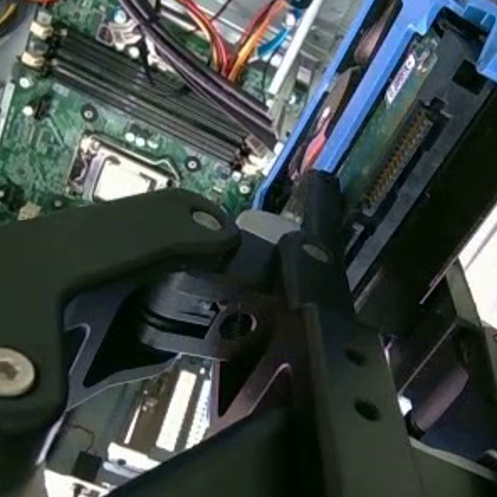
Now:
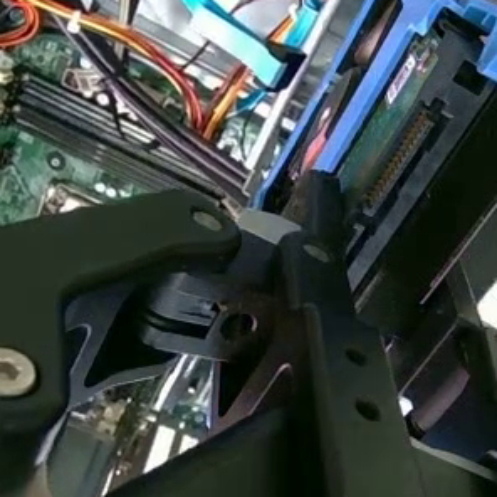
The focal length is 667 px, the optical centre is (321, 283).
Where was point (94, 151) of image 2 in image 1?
[125, 103]
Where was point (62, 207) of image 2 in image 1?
[95, 158]
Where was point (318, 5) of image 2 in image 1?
out of view
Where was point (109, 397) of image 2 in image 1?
hidden
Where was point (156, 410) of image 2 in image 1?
hidden
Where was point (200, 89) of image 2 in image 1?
[222, 44]
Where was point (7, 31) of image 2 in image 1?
out of view
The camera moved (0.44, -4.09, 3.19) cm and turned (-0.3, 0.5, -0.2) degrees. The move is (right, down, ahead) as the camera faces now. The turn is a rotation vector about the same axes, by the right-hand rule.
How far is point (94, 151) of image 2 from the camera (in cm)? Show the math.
Same point in image 1: (125, 103)
Lens distortion: small
Without the rotation = (125, 103) rotated by (0.3, -0.5, 0.2) degrees = (119, 98)
Parallax in y = 98 - 151 = -53 px
Pixels from centre = 98 - 283 = -185 px
Depth = (focal length × move down - pixels from centre × move ahead) / parallax = (667 × (-4.09) - (-185) × 3.19) / (-53) = (-2728.03 - (-590.15)) / (-53) = -2137.88 / (-53) = 40.3 cm
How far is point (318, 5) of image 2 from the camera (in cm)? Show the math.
Same point in image 1: out of view, so can't triangulate
Estimated depth ≈ 28.3 cm
